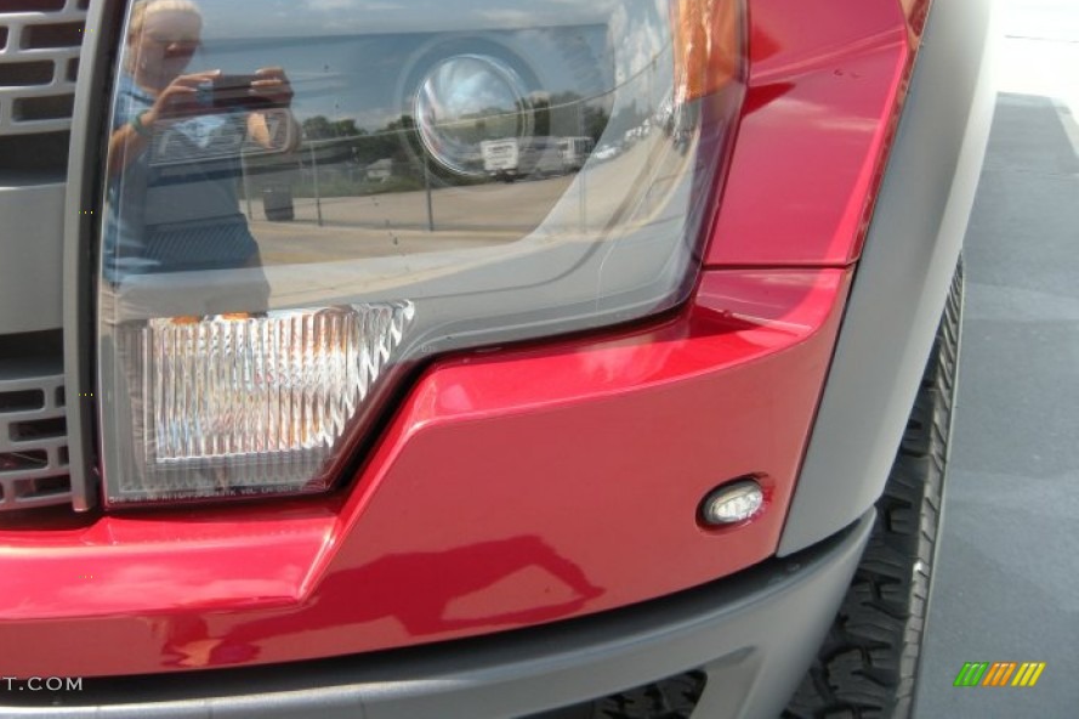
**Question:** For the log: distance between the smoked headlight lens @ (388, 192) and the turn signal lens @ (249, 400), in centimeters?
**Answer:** 16

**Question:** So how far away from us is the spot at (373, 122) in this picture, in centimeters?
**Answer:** 121

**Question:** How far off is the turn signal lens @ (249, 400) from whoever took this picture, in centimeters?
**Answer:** 122

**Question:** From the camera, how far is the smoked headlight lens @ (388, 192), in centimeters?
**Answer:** 122

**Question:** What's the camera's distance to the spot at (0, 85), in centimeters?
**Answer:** 119

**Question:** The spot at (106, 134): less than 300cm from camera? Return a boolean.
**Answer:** true

